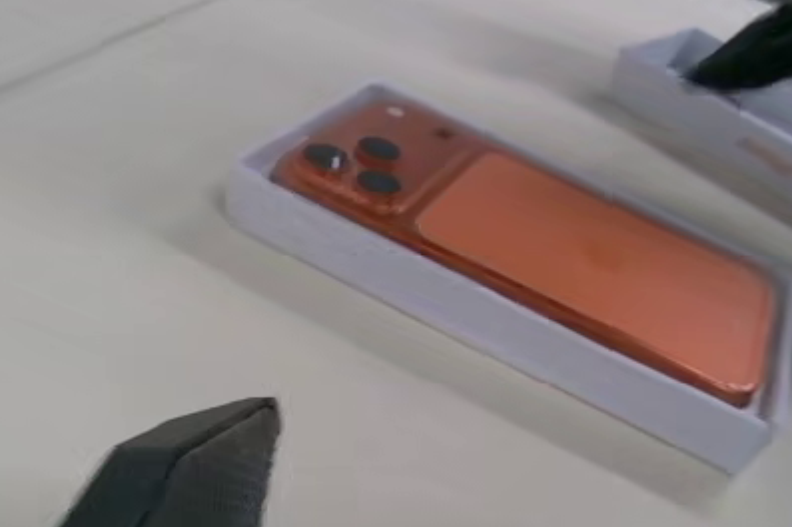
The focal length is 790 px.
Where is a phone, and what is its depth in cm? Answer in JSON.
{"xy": [681, 306], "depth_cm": 23.5}
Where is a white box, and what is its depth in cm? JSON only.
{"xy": [727, 436], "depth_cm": 21.0}
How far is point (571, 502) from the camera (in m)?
0.192
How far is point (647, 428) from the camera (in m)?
0.219
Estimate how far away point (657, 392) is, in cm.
21.1
